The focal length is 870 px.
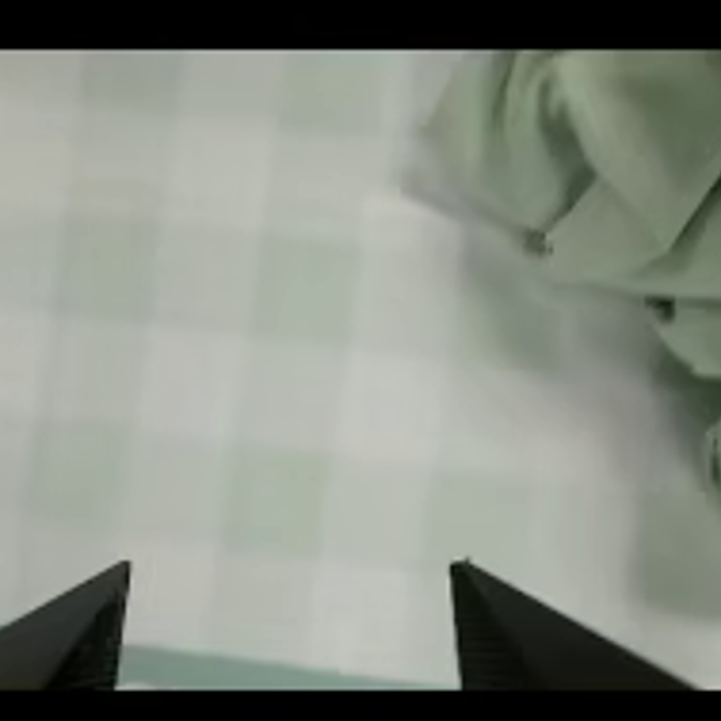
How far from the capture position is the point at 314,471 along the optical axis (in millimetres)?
340

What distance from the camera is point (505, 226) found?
1.157ft

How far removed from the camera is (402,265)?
34.8 cm

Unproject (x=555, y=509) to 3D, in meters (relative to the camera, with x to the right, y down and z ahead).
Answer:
(0.075, 0.058, 0.345)

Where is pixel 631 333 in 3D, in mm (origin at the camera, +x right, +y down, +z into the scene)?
(104, -10, 351)

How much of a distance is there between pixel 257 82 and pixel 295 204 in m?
0.05

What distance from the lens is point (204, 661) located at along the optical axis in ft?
1.08

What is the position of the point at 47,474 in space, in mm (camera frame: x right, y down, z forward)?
(-123, 45, 333)

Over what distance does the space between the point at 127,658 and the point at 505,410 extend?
0.580 ft

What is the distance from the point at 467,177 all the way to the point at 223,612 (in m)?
0.20

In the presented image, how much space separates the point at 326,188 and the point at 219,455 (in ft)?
0.37

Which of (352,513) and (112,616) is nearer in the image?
(112,616)

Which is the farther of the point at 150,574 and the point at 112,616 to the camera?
the point at 150,574

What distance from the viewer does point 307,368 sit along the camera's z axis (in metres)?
0.34

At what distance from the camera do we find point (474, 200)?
13.90 inches

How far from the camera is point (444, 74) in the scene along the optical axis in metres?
0.36

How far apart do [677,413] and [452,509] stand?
0.308 ft

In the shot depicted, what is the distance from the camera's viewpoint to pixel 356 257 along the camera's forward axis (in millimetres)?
347

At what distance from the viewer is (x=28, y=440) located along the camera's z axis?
0.33 meters

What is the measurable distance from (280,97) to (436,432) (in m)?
0.15
